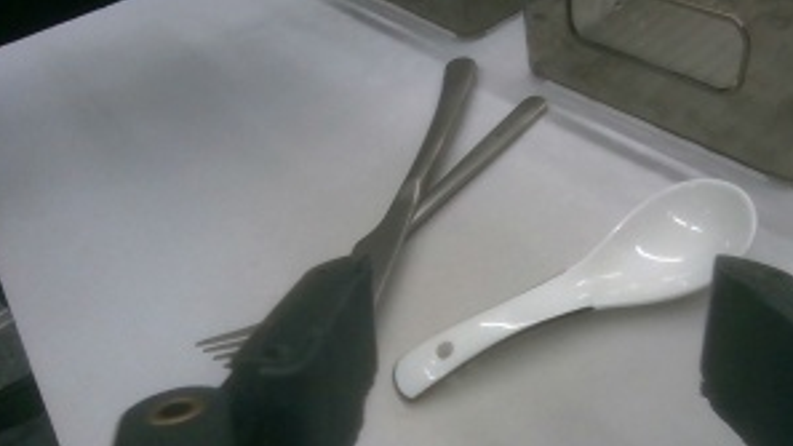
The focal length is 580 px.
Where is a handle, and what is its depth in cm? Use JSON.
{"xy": [554, 300], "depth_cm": 20.2}
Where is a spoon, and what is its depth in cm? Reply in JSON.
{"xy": [647, 265], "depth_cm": 21.2}
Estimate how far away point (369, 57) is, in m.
0.340
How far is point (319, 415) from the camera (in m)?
0.071
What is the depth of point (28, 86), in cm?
37.1
